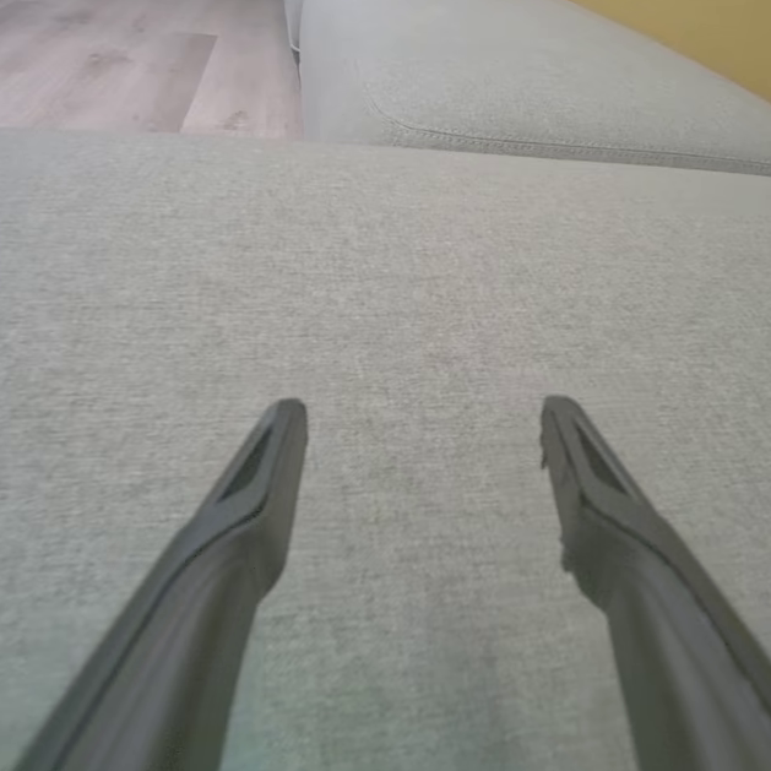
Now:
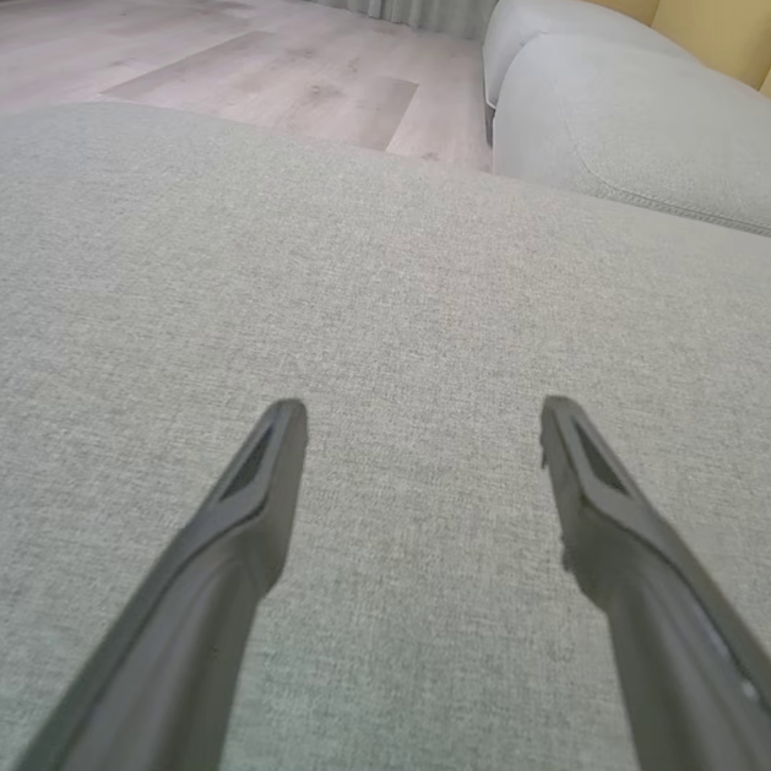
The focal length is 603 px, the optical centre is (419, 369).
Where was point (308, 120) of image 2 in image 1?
[89, 96]
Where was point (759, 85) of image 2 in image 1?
out of view
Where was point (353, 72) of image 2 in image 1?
[139, 33]
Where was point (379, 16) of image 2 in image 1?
out of view
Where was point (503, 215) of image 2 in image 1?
[215, 198]
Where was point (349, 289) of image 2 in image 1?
out of view
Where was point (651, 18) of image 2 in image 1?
out of view
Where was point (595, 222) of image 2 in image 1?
[348, 184]
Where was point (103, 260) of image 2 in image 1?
out of view
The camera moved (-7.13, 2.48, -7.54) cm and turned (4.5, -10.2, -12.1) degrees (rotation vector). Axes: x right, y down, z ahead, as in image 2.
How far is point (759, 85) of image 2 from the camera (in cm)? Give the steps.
Match in image 1: out of view, so can't triangulate
Estimated depth: about 150.9 cm
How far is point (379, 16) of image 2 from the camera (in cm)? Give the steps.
Match in image 1: out of view, so can't triangulate
Estimated depth: about 326.8 cm
